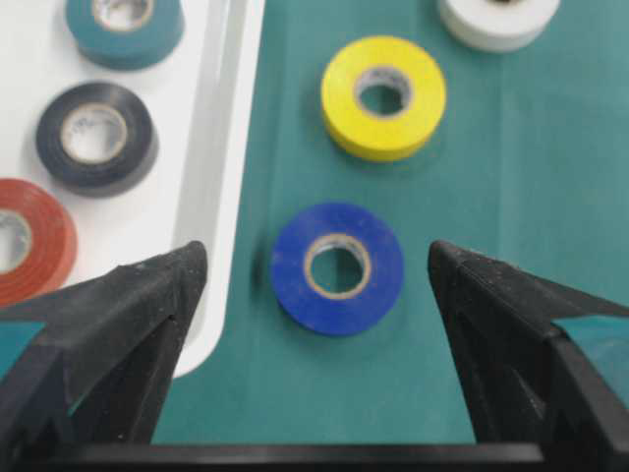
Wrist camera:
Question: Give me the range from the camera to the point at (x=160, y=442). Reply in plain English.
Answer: The distance from the camera to the point at (x=160, y=442) is 335 millimeters.

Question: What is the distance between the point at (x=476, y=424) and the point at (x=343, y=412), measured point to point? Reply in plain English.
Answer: The Euclidean distance from the point at (x=476, y=424) to the point at (x=343, y=412) measures 223 millimeters.

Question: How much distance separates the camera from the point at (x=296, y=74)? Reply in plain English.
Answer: The z-distance from the camera to the point at (x=296, y=74) is 397 millimeters.

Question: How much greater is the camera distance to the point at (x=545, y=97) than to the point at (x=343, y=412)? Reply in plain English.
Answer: The depth of the point at (x=545, y=97) exceeds that of the point at (x=343, y=412) by 52 millimeters.

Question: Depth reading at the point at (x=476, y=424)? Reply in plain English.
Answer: The point at (x=476, y=424) sits 129 millimeters from the camera.

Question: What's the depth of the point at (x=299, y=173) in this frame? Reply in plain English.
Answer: The depth of the point at (x=299, y=173) is 379 millimeters.

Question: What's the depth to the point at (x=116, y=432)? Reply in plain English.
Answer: The point at (x=116, y=432) sits 125 millimeters from the camera.

